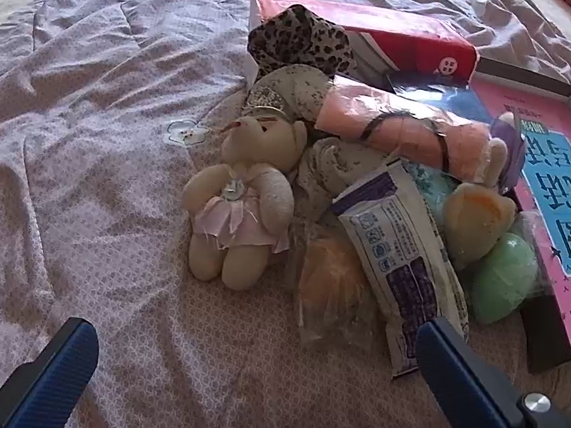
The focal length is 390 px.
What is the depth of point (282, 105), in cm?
22.9
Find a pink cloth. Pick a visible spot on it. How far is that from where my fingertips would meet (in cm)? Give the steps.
Where the fingertips would meet: at (259, 311), depth ≈ 13.1 cm
Pink cloth: at (233, 222), depth ≈ 20.1 cm
Forward = object depth - fingertip depth = 20.1 - 13.1 = 7.0 cm
Right of the fingertips ≈ -1.3 cm
Down from the fingertips ≈ -2.8 cm
Distance = √(forward² + right² + down²) = √(7.0² + (-1.3)² + (-2.8)²) = 7.7 cm
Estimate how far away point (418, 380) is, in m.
0.191
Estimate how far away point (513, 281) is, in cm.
19.2
